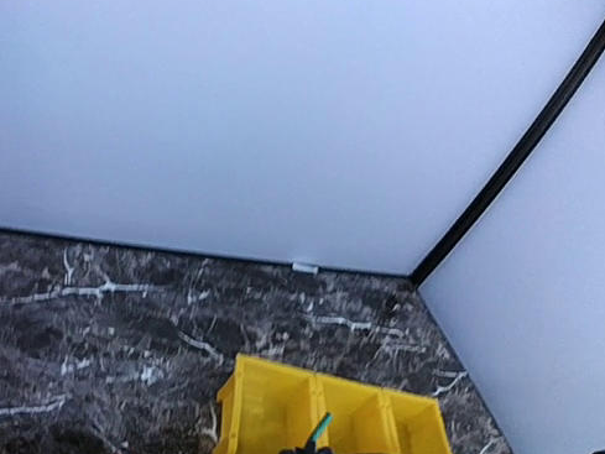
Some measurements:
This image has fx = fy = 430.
A string stretched from the spot at pixel (467, 125) to the spot at pixel (458, 8) would measure 26.9 centimeters.
The Euclidean distance from the spot at pixel (192, 380) to the spot at pixel (467, 252) measures 77.1 centimeters.
From where the picture was taken, the spot at pixel (109, 87) is about 52.6 centimeters away.
The spot at pixel (192, 380) appears at a camera distance of 56.3 centimeters.
The camera's distance to the spot at pixel (467, 252) is greater than its distance to the spot at pixel (45, 163) by 48.6 centimeters.
From the viewpoint of this photo, the spot at pixel (467, 125) is 82.7 centimeters away.
From where the picture was taken, the spot at pixel (301, 19) is about 56.2 centimeters away.
Relative to the camera, the spot at pixel (458, 8) sits at a depth of 62.5 centimeters.
